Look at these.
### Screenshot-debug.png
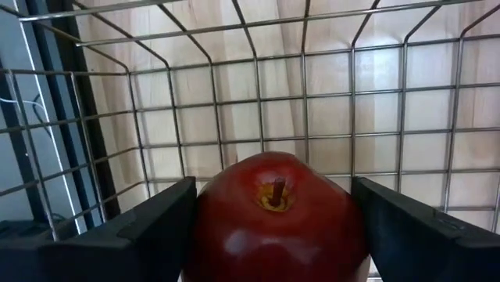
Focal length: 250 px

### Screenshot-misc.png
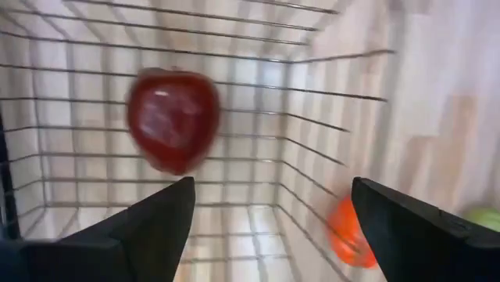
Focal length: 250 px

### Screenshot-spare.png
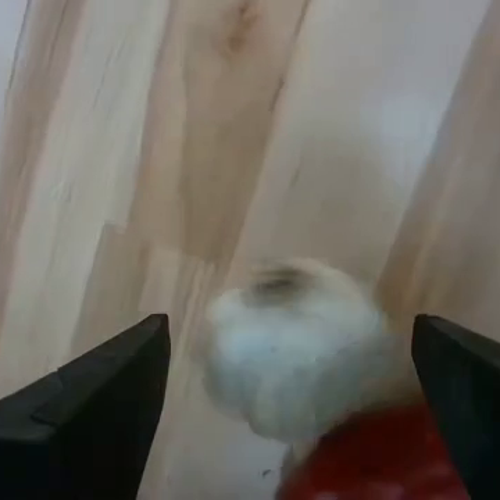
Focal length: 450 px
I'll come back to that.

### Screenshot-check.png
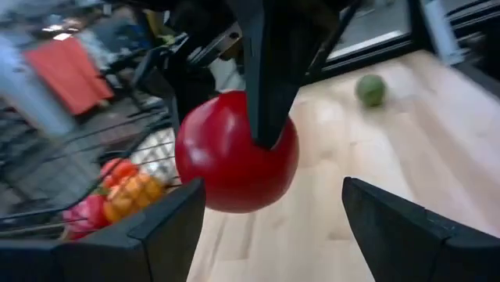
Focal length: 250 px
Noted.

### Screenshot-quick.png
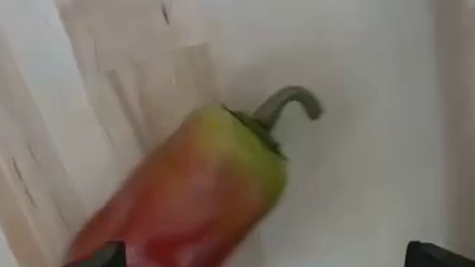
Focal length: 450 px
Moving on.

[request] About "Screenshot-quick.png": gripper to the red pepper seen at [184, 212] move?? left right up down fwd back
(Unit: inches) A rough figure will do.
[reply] left by 1 inch, up by 0 inches, forward by 1 inch
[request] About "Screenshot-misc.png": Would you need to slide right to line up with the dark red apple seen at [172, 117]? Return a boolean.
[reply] false
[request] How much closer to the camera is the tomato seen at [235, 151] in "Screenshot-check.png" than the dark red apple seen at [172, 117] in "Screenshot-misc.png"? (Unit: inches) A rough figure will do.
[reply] 2 inches
